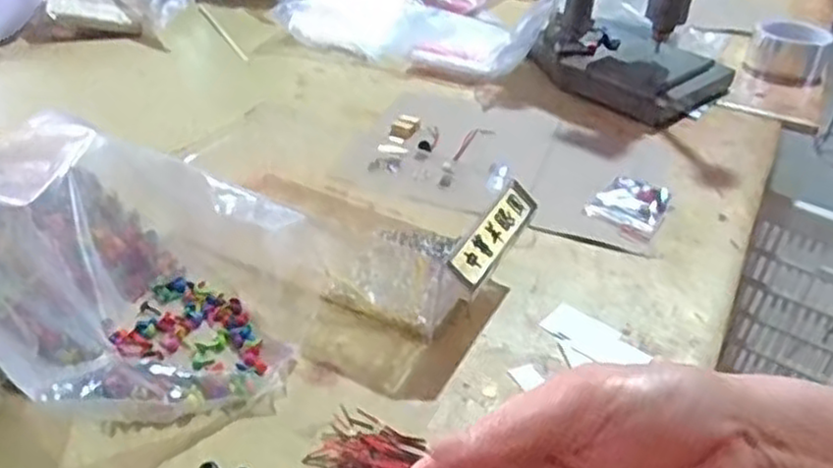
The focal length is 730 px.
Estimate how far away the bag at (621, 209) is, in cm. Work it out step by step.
Endpoints: (594, 194), (660, 225)
True span ≈ 6.2 cm
Span in pixels = √((660 - 594)² + (225 - 194)²) = 73 px
Depth = focal length × true span / span in pixels = 730 × 6.2 / 73 = 62.0 cm
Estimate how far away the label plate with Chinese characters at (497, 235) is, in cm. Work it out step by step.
Endpoints: (528, 192), (457, 278)
True span ≈ 7.3 cm
Span in pixels = √((528 - 457)² + (278 - 192)²) = 112 px
Depth = focal length × true span / span in pixels = 730 × 7.3 / 112 = 47.6 cm
